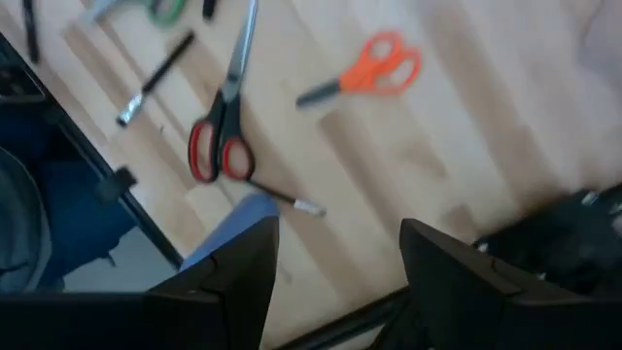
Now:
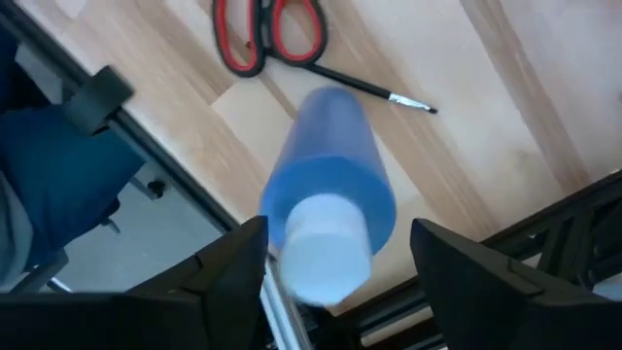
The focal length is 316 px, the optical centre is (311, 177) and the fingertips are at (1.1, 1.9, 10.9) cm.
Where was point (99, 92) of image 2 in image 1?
[116, 181]
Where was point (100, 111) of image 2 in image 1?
[114, 192]
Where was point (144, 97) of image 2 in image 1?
[142, 186]
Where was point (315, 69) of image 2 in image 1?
[250, 181]
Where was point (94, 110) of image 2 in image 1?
[110, 191]
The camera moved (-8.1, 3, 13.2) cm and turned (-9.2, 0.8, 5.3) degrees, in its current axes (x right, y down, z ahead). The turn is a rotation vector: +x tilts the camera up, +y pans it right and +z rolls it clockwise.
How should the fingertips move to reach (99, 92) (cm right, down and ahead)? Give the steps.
Match in image 1: (116, 181)
Lens distortion: small
With the camera's turn undone = (116, 181) rotated by (9.2, -0.8, -5.3) degrees = (107, 148)
Shift in y = 148 - 92 = 56 px
Pixels from centre = 148 - 177 = -29 px
Depth = (focal length * move down - pixels from centre * move ahead) / shift = (316 * 3 - (-29) * 13.2) / 56 = (948 - (-382.8)) / 56 = 1330.8 / 56 = 23.8 cm
Right of the camera ≈ -16.2 cm
Down from the camera ≈ -6.4 cm
From the fingertips = (right, down, depth) - fingertips = (-16.2, -6.4, 23.8) - (1.1, 1.9, 10.9) = (-17.3, -8.3, 12.9) cm
Between the fingers? no
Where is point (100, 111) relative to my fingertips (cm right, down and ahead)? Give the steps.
Match in image 1: (114, 192)
Lens distortion: small
With the camera's turn undone = (114, 192) rotated by (9.2, -0.8, -5.3) degrees = (108, 160)
Shift in y = 160 - 111 = 49 px
Pixels from centre = 160 - 177 = -17 px
Depth = (focal length * move down - pixels from centre * move ahead) / shift = (316 * 3 - (-17) * 13.2) / 49 = (948 - (-224.4)) / 49 = 1172.4 / 49 = 23.9 cm
Right of the camera ≈ -16.2 cm
Down from the camera ≈ -5.0 cm
From the fingertips = (right, down, depth) - fingertips = (-16.2, -5.0, 23.9) - (1.1, 1.9, 10.9) = (-17.3, -6.9, 13.0) cm
Between the fingers? no
